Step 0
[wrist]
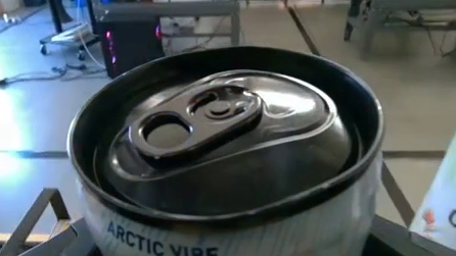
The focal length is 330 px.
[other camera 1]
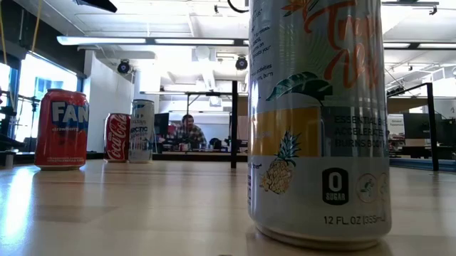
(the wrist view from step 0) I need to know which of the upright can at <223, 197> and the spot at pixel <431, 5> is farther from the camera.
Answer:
the spot at pixel <431, 5>
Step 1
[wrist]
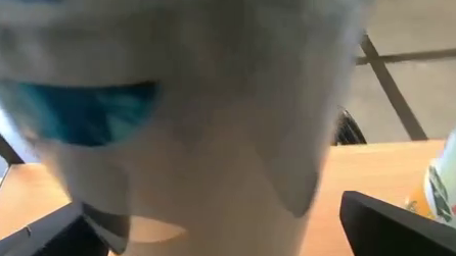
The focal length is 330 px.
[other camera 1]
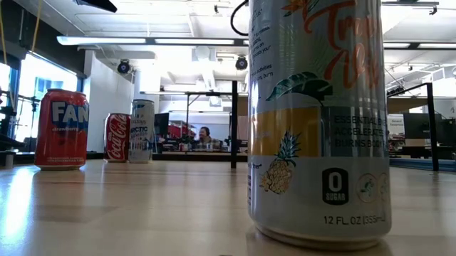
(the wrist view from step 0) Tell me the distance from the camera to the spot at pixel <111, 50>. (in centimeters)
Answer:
269cm
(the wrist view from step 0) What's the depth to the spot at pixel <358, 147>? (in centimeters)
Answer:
7cm
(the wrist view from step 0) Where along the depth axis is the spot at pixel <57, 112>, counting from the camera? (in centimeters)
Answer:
234cm
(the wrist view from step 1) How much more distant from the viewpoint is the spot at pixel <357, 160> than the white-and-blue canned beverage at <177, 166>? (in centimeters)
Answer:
15cm
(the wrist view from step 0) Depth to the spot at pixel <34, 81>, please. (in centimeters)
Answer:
277cm
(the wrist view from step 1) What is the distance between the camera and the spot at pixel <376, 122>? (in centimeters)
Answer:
161cm
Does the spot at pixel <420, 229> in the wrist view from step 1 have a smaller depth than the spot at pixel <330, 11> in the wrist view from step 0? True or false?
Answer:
true
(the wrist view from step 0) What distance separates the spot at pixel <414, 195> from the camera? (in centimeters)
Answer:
173cm
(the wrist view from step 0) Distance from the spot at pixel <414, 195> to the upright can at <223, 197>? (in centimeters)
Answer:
195cm
